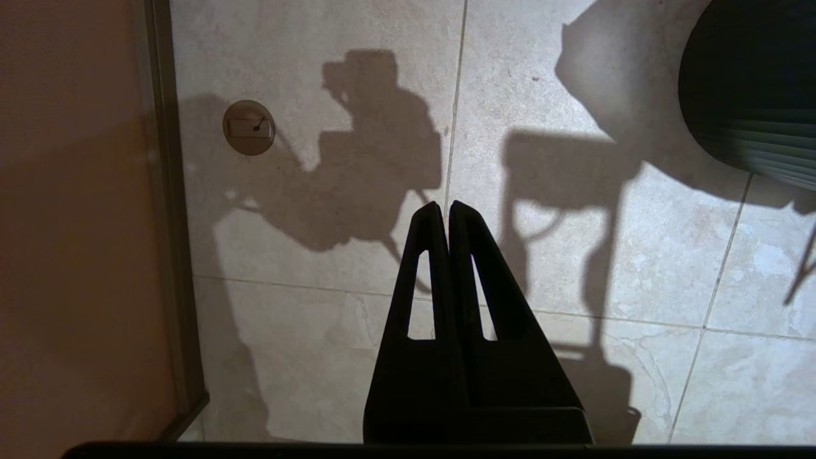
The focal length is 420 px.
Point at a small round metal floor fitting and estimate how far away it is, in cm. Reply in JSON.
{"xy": [247, 118], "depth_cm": 45.1}
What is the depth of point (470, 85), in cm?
42.2
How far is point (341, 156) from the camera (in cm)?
45.4
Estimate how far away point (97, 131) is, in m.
0.364
